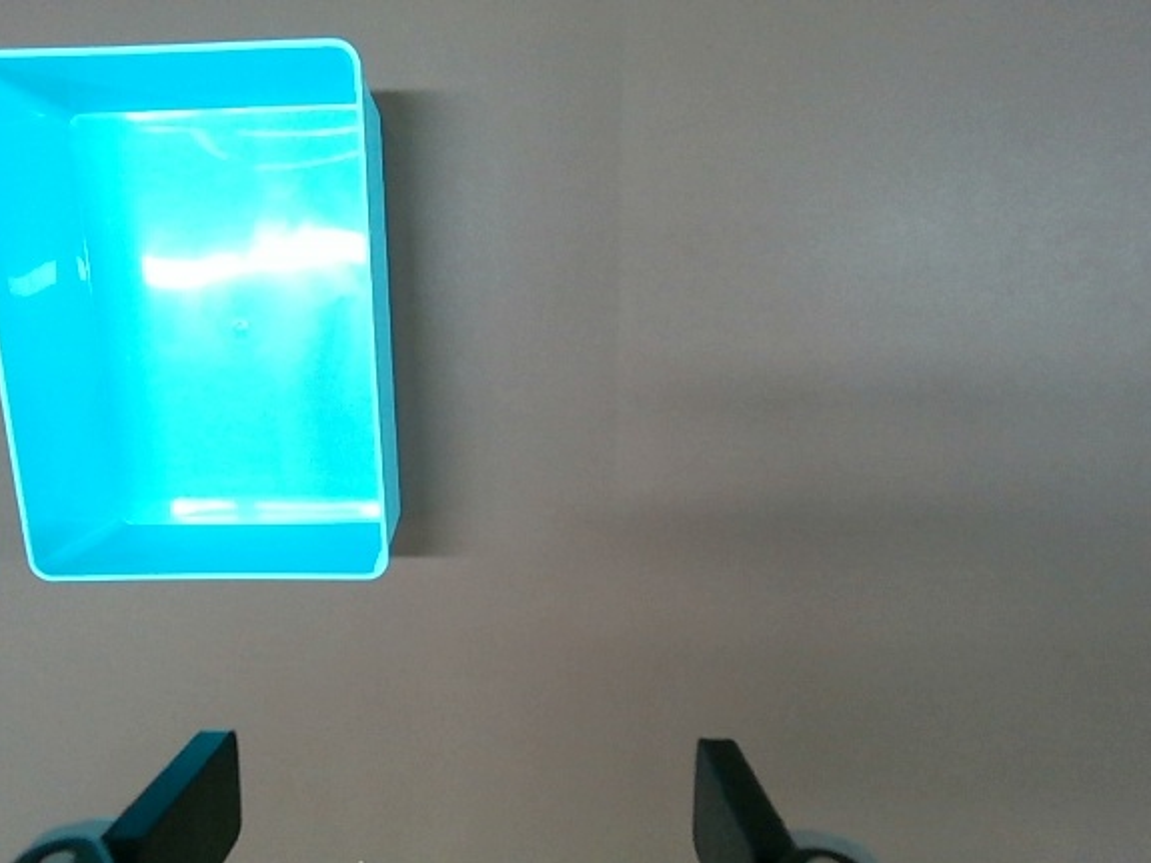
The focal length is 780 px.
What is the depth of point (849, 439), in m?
0.576
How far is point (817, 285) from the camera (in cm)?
55.2
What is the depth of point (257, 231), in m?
0.553
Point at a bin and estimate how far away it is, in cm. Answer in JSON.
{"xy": [193, 311], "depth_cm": 56.7}
